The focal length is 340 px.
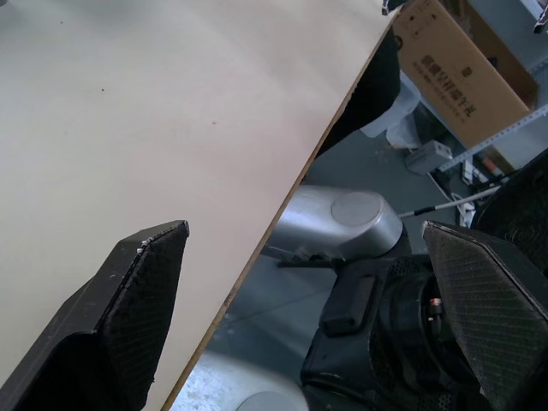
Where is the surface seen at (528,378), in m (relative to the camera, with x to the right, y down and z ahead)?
(0.046, 0.032, 0.061)

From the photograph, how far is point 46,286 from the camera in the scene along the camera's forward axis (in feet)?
0.376

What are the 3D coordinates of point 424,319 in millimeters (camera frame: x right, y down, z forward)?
(115, 89, 258)

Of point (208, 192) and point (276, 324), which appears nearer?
point (208, 192)

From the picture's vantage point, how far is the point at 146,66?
0.576 ft

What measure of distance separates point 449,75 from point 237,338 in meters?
1.239

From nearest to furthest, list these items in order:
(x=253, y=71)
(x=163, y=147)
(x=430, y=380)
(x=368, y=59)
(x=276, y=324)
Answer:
(x=163, y=147)
(x=253, y=71)
(x=430, y=380)
(x=368, y=59)
(x=276, y=324)

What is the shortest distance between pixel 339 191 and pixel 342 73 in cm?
16.7

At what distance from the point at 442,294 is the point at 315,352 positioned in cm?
24.4

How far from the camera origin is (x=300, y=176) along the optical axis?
0.203 meters

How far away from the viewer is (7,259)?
4.41 inches

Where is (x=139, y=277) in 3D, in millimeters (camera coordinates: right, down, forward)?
(-28, 15, 69)

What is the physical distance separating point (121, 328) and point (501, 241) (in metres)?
0.084

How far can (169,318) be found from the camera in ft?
0.285

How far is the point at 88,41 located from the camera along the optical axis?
163mm

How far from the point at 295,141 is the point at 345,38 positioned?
0.494ft

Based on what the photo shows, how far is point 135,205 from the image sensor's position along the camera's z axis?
142 mm

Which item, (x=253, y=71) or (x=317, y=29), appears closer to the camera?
(x=253, y=71)

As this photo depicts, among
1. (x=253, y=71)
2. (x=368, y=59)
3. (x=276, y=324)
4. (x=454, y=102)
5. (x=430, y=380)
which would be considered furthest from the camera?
(x=454, y=102)

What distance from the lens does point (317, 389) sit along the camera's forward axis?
30.3cm

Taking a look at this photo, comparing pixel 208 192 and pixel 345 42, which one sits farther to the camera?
pixel 345 42

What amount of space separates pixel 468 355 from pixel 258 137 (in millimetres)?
149

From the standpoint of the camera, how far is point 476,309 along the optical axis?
7.6 cm
